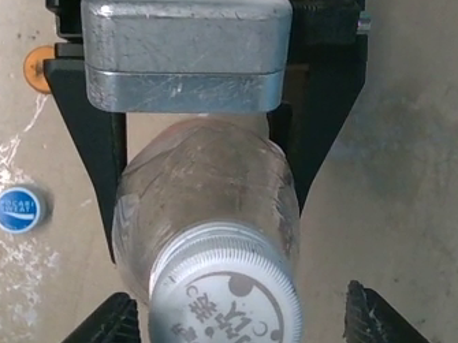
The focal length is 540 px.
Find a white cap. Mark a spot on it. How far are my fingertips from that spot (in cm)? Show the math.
Where the fingertips would meet: at (242, 317), depth ≈ 9.6 cm
White cap: at (226, 327), depth ≈ 9.8 cm
Ahead = object depth - fingertip depth = 9.8 - 9.6 = 0.2 cm
Right of the fingertips ≈ -0.3 cm
Down from the fingertips ≈ 0.3 cm
Distance = √(ahead² + right² + down²) = √(0.2² + (-0.3)² + 0.3²) = 0.5 cm
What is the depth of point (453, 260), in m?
0.39
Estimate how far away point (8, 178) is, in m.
0.34
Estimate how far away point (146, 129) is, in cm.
35.6
